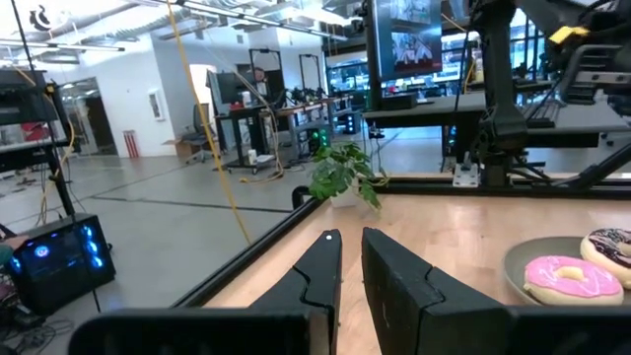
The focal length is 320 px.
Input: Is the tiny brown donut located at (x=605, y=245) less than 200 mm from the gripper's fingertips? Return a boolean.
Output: False
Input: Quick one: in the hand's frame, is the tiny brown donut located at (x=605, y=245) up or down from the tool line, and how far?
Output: 142 mm down
